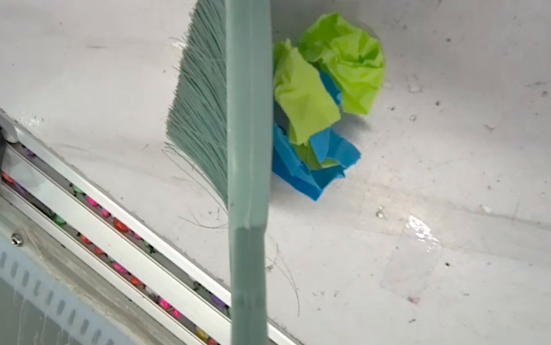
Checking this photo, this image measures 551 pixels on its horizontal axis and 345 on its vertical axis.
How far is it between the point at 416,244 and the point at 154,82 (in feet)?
0.47

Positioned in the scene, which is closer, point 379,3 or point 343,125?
point 379,3

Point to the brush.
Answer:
[246,83]

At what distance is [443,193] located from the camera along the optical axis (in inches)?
7.20

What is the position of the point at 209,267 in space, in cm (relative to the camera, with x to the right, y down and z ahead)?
(-3.9, 5.0, 23.9)

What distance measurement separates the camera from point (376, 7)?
162mm

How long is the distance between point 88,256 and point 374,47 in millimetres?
221

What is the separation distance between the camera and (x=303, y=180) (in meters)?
0.18

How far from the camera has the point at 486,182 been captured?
0.577ft

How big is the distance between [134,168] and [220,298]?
0.09m

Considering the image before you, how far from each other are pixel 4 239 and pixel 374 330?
25.7cm

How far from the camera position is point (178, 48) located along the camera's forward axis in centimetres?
19.2

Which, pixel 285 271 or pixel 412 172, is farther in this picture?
pixel 285 271

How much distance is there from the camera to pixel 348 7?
0.17 metres

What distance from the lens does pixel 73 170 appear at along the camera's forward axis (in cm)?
24.7

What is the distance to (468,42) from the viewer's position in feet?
0.52

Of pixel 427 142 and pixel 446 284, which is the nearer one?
pixel 427 142

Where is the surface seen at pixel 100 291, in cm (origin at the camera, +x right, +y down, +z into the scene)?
(-11.8, 7.4, 27.7)
